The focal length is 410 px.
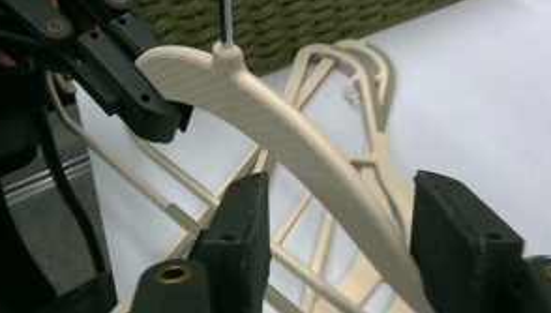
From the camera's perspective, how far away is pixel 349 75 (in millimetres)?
360

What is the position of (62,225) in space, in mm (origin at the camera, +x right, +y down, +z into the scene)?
(-621, 205, 1231)

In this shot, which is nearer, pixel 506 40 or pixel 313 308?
pixel 313 308

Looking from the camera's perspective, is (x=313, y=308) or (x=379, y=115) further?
(x=379, y=115)

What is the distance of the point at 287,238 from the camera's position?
0.252 meters

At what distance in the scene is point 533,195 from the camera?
24.0 centimetres

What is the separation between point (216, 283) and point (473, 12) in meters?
0.426

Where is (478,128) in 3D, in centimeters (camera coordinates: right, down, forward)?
(14.9, -2.1, 28.9)

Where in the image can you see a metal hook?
(222,0)

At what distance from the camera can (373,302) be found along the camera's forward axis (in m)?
0.212

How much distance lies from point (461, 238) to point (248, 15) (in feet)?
1.001

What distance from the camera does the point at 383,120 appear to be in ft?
1.011

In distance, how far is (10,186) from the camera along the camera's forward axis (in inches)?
53.80

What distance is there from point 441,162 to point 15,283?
1.528 feet

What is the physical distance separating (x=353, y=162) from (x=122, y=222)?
16.5 cm

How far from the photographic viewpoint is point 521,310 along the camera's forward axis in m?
0.063

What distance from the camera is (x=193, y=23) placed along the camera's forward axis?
329mm

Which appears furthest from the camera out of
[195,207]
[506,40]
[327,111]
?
[506,40]
